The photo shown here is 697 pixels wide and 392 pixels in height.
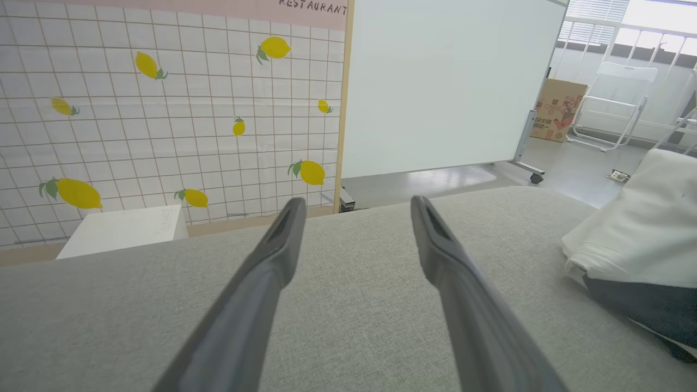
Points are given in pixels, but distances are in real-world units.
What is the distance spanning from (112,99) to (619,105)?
3.304 m

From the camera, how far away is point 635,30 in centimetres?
205.4

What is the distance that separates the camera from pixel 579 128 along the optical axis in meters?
2.393

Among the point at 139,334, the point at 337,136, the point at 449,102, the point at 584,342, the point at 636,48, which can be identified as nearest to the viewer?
the point at 139,334

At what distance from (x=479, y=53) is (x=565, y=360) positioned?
1.126m

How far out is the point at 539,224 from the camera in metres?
0.386

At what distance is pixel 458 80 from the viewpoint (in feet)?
3.479

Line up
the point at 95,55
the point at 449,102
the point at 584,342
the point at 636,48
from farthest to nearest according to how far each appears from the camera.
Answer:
the point at 636,48
the point at 449,102
the point at 95,55
the point at 584,342

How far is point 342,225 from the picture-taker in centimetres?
33.0

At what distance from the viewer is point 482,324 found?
0.060 meters

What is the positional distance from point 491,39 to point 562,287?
108.3 centimetres

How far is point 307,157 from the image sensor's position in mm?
778

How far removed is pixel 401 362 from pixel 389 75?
0.919 m

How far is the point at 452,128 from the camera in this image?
115.8cm

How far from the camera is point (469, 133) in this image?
1.209 meters

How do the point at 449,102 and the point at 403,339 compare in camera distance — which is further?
the point at 449,102

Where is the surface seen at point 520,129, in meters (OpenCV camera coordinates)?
(0.877, -0.293, 1.336)

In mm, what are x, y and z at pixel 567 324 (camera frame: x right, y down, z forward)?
(196, 122, 229)

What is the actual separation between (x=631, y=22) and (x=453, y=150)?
7.749ft

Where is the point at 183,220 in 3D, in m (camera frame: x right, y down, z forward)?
(-0.431, 0.087, 0.706)

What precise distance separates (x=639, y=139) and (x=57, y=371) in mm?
3472

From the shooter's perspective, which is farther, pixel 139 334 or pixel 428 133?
pixel 428 133

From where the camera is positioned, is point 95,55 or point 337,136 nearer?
point 95,55
